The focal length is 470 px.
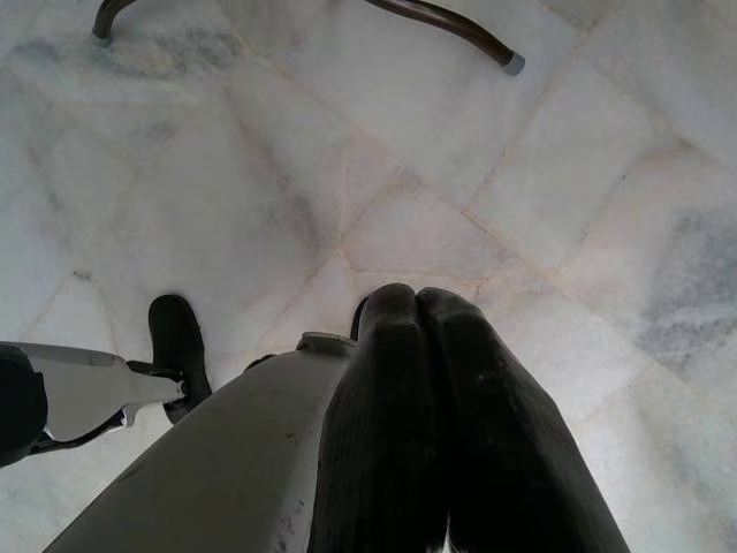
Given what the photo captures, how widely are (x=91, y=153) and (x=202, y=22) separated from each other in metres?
0.262

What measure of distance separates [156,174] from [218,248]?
151 mm

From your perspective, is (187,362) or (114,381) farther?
(187,362)

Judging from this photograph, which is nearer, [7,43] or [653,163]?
[653,163]

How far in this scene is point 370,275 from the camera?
0.649 meters

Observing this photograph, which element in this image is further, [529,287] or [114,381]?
[529,287]

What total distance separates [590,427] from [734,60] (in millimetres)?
521

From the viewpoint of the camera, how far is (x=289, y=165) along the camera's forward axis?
667 mm

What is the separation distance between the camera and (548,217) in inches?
24.68

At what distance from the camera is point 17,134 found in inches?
28.79

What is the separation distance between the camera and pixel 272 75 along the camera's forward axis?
675 mm

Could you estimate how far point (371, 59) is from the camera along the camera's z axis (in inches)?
25.89

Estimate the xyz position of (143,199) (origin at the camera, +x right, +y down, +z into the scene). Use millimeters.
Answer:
(-340, -111, 695)

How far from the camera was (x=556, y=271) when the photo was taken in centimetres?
62.4

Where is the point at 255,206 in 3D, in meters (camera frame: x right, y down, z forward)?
(-0.165, -0.097, 0.672)

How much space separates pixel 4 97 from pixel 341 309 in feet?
2.112

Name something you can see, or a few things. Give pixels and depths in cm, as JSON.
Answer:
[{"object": "floor", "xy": [553, 139], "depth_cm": 62.9}]

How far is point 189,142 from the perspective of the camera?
0.688 meters
